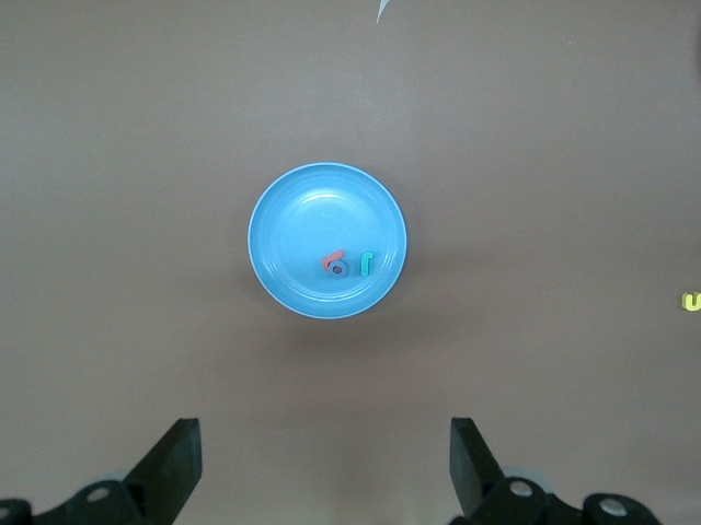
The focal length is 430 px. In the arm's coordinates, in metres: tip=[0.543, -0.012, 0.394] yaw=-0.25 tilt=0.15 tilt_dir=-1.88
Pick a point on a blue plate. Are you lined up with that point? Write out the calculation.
Blue plate: at (326, 230)
Going straight down, the gripper lands at: (347, 243)
Error right in the image ≈ -0.026 m
Error up in the image ≈ 0.017 m
Image right, in the arm's axes = (cos(yaw), sin(yaw)) = (cos(-0.25), sin(-0.25)) = (0.969, -0.247)
Image up, in the arm's axes = (-sin(yaw), cos(yaw)) = (0.247, 0.969)
Move = error right × image right + error up × image up = -0.026 × (0.969, -0.247) + 0.017 × (0.247, 0.969) = (-0.021, 0.023) m
Target = tip + move = (0.543, -0.012) + (-0.021, 0.023) = (0.522, 0.011) m
Distance to move = √((-0.021)² + 0.023²) = 0.031 m
Lined up (within 0.02 m)? 0.031 ≥ 0.02, so no
